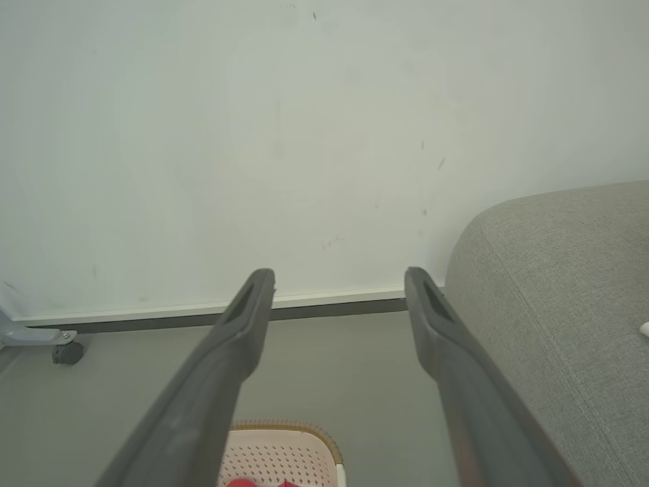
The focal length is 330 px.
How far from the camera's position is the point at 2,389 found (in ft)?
2.584

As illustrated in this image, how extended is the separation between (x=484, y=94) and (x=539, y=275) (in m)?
0.322

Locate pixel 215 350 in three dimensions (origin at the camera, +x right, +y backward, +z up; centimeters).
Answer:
(-2.5, -7.8, -2.5)

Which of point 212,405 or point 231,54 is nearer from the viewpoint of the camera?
point 212,405

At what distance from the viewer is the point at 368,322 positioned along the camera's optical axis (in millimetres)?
737

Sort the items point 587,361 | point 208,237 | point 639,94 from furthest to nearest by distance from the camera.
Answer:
point 208,237 > point 639,94 > point 587,361

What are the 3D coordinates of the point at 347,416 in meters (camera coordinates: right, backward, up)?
(0.040, -0.562, -0.309)

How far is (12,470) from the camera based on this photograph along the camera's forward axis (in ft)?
1.969

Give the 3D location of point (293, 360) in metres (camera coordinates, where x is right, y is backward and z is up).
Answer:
(-0.065, -0.695, -0.251)

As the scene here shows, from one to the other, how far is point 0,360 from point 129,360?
0.370 meters

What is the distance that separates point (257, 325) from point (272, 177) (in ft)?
1.803

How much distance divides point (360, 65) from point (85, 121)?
1.583 feet

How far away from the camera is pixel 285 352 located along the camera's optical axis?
71.7 cm

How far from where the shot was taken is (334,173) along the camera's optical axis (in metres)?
0.595

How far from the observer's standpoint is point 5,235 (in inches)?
29.91

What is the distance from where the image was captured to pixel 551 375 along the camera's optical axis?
0.812ft

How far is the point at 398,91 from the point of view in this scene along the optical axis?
0.515 meters

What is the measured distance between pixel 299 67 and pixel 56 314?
886 mm

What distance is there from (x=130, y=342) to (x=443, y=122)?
87.6 cm

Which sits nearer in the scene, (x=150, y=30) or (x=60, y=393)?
(x=150, y=30)

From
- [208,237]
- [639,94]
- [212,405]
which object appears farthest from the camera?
[208,237]

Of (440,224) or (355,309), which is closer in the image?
(440,224)

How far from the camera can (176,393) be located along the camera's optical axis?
0.216ft
